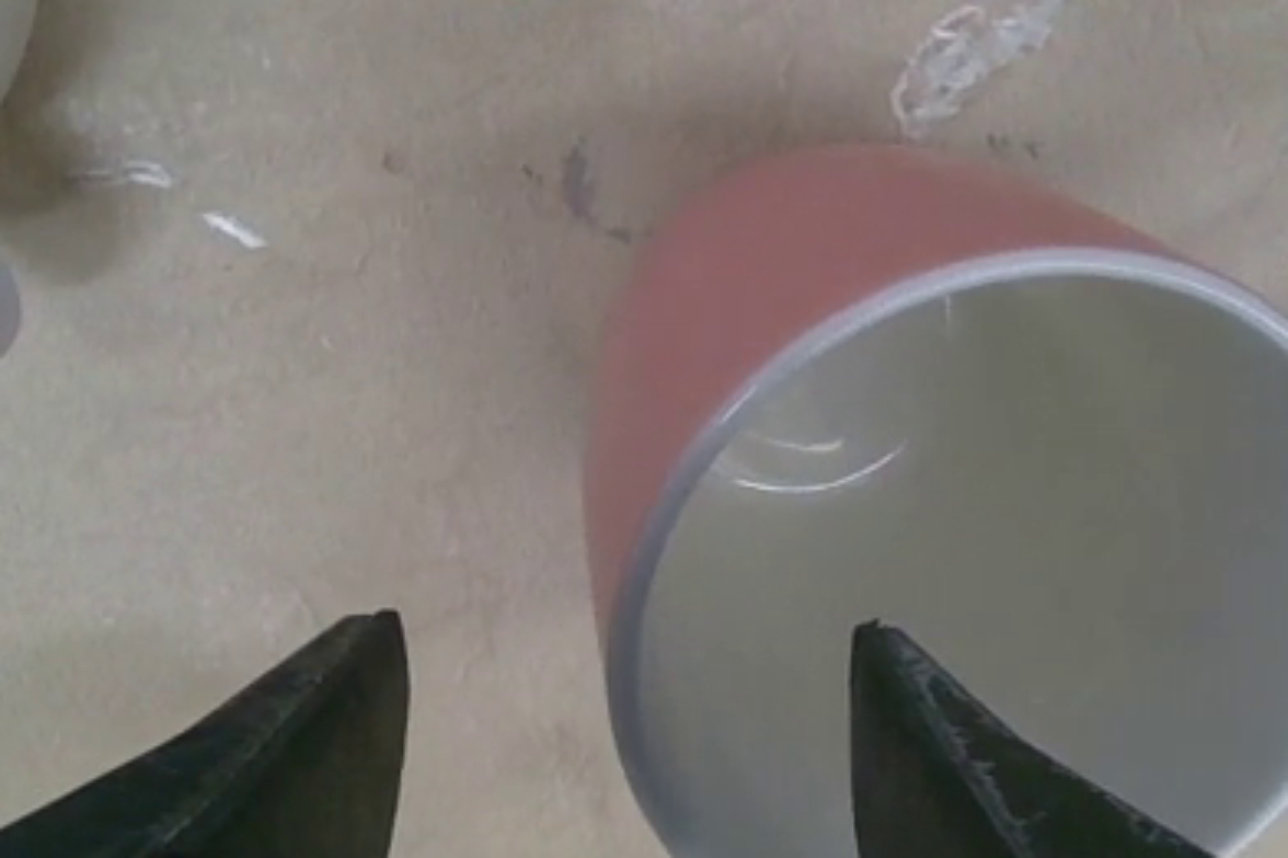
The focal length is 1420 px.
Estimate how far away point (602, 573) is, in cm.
14.5
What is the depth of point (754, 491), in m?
0.246
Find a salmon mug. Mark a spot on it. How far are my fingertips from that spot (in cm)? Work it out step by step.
Where the fingertips would meet: pixel (624, 642), depth ~ 14.8 cm
Salmon mug: pixel (997, 567), depth ~ 21.2 cm
Forward = object depth - fingertip depth = 21.2 - 14.8 = 6.4 cm
Right of the fingertips ~ 5.3 cm
Down from the fingertips ~ -0.1 cm
Distance = sqrt(forward**2 + right**2 + down**2) = sqrt(6.4**2 + 5.3**2 + (-0.1)**2) = 8.3 cm
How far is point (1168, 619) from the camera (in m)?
0.174
